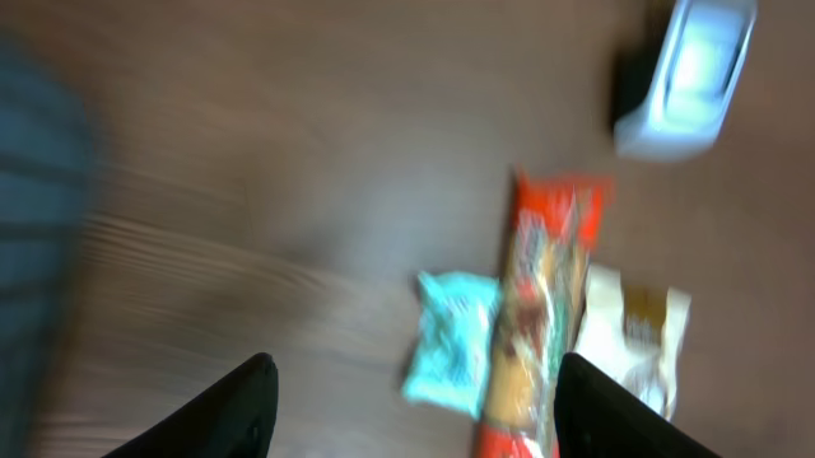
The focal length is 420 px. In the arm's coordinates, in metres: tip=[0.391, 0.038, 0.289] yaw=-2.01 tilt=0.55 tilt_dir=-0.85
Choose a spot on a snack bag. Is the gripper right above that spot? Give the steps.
Snack bag: at (446, 382)
Going straight down, the gripper lands at: (330, 279)
Offset right in the image ≈ 0.104 m
Offset up in the image ≈ -0.092 m
Image right, in the arm's axes = (cos(yaw), sin(yaw)) = (cos(-2.01), sin(-2.01)) = (-0.425, -0.905)
Image up, in the arm's axes = (-sin(yaw), cos(yaw)) = (0.905, -0.425)
Move = offset right · image right + offset up · image up = 0.104 · (-0.425, -0.905) + (-0.092) · (0.905, -0.425) = (-0.127, -0.055) m
Goal = tip + move = (0.391, 0.038) + (-0.127, -0.055) = (0.264, -0.017) m
Distance to move = √((-0.127)² + (-0.055)²) = 0.138 m
Lined up (within 0.02 m)? 0.138 ≥ 0.02, so no
